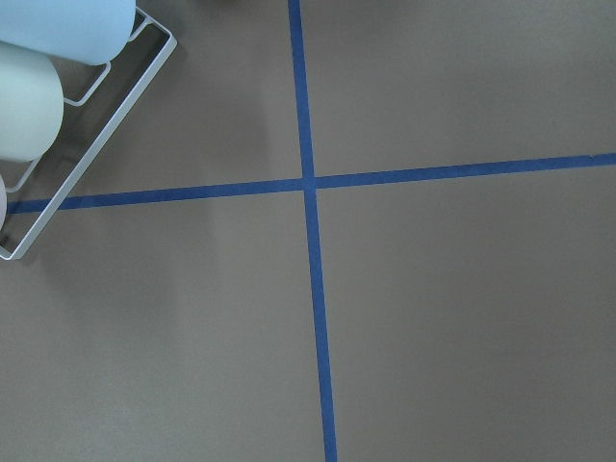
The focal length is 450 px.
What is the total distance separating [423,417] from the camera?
376mm

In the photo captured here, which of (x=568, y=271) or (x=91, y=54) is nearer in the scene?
(x=91, y=54)

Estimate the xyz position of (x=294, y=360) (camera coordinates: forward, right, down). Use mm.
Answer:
(376, -12, 106)

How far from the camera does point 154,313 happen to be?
37.5 centimetres

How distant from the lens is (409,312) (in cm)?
37.5

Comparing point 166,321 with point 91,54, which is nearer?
point 91,54

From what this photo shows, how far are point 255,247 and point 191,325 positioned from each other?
8.5 centimetres

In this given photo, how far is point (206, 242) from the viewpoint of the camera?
374mm

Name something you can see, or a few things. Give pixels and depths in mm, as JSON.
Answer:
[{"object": "cup rack", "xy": [117, 115], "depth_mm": 365}]

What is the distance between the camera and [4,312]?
1.230 ft

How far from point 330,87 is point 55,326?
0.305 m

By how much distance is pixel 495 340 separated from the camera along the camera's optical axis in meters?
0.375

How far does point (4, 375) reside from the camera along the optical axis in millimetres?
376

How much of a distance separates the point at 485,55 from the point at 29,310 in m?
0.437

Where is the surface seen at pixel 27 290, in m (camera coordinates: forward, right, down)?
(0.375, -0.236, 0.047)

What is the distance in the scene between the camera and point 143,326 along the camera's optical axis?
375 millimetres

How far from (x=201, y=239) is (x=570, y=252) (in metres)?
0.308
